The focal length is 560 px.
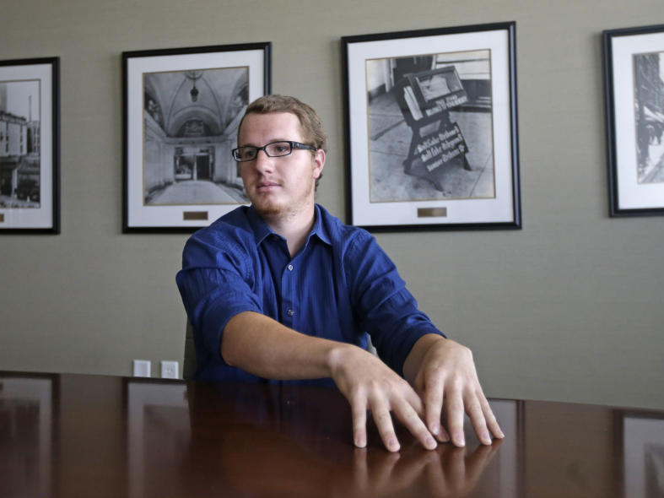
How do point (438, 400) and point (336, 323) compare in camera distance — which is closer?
point (438, 400)

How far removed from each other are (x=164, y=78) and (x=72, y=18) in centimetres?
62

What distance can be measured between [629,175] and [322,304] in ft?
5.33

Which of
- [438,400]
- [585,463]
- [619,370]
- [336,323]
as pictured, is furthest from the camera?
[619,370]

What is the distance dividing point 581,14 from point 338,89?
1.08 metres

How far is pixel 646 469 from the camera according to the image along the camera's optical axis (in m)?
0.67

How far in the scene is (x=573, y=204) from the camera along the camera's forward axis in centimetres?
243

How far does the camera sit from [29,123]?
112 inches

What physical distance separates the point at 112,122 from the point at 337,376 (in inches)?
94.3

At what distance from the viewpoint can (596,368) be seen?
2.41m

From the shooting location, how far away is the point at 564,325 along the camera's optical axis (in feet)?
7.99

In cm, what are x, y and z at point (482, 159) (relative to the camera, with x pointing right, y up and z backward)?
(66, 39, -249)

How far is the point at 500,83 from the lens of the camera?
2.47 m

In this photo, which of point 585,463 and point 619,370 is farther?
point 619,370

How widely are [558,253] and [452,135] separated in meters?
0.69

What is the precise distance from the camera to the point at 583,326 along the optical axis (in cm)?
242

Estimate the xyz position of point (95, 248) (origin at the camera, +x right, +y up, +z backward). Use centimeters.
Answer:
(-119, 0, -281)

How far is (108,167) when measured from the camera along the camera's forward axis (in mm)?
2807

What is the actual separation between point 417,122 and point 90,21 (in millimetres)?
1734

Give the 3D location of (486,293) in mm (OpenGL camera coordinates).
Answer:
(680, -195, -2495)

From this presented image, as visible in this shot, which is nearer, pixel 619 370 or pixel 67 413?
pixel 67 413

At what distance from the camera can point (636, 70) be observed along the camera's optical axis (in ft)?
7.78

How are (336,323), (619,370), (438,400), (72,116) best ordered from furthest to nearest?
(72,116) → (619,370) → (336,323) → (438,400)
